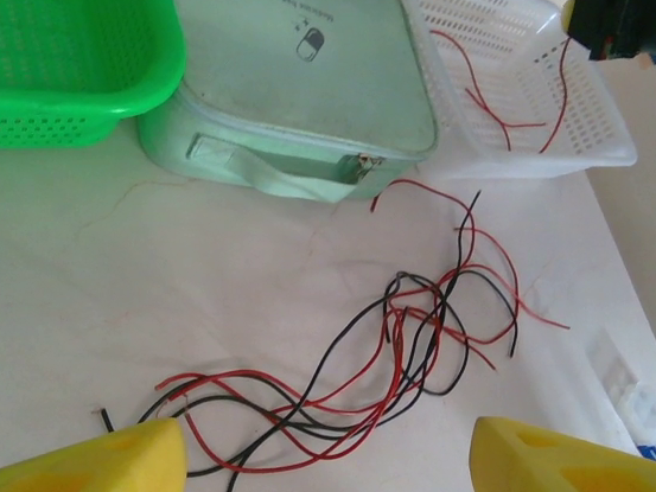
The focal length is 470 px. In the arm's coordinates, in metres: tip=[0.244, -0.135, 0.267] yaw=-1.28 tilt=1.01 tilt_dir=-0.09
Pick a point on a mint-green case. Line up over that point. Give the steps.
Mint-green case: pixel (301, 100)
Spot straight below the gripper: (124, 479)
Gap right in the image: about 0.072 m
Gap up in the image: about 0.270 m
Image right, in the arm's axes = (cos(yaw), sin(yaw)) = (cos(-1.28), sin(-1.28)) = (0.287, -0.958)
Image up, in the arm's axes = (-sin(yaw), cos(yaw)) = (0.958, 0.287)
Move = gap right * image right + gap up * image up = 0.072 * (0.287, -0.958) + 0.270 * (0.958, 0.287) = (0.279, 0.009) m
Target = tip + move = (0.244, -0.135) + (0.279, 0.009) = (0.523, -0.126) m
Length of the move = sqrt(0.279^2 + 0.009^2) = 0.279 m
Lined up before moving (within 0.02 m)? 0.279 >= 0.02, so no
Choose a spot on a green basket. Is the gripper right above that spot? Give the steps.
Green basket: pixel (46, 64)
Spot straight below the gripper: (124, 479)
Gap right in the image: about -0.109 m
Gap up in the image: about 0.291 m
Image right, in the arm's axes = (cos(yaw), sin(yaw)) = (cos(-1.28), sin(-1.28)) = (0.287, -0.958)
Image up, in the arm's axes = (-sin(yaw), cos(yaw)) = (0.958, 0.287)
Move = gap right * image right + gap up * image up = -0.109 * (0.287, -0.958) + 0.291 * (0.958, 0.287) = (0.247, 0.188) m
Target = tip + move = (0.244, -0.135) + (0.247, 0.188) = (0.491, 0.053) m
Length of the move = sqrt(0.247^2 + 0.188^2) = 0.310 m
Lined up (within 0.02 m)? 0.310 >= 0.02, so no
